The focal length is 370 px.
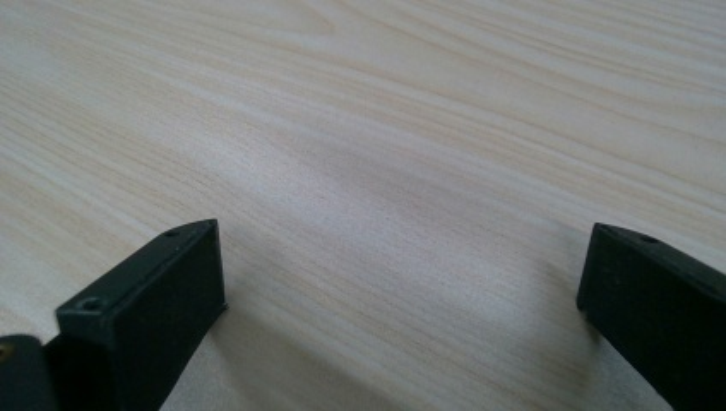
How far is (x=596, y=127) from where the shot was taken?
0.505ft

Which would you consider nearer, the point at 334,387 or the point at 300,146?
the point at 334,387

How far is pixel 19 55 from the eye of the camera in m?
0.187

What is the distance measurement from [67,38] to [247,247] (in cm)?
15.8

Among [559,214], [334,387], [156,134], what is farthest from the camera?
[156,134]

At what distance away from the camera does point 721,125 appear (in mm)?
152

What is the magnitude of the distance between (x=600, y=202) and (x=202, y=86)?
0.577 feet

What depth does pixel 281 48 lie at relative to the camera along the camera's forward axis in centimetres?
18.1

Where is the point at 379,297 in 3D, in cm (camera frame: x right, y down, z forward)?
(0.6, 3.2, 12.9)

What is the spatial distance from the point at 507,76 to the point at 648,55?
66mm

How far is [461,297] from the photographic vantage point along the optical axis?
0.418 feet

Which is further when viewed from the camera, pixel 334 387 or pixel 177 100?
pixel 177 100

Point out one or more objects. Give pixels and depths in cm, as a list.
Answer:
- bench [386, 129]: 15.8 cm

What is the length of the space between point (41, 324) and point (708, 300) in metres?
0.187

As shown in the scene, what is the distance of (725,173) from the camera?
0.143 meters

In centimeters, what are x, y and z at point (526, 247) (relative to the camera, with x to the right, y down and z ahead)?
(5.9, 1.5, 13.4)

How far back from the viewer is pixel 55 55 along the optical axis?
0.610 ft

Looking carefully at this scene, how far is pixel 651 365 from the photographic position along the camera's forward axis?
7.6 cm
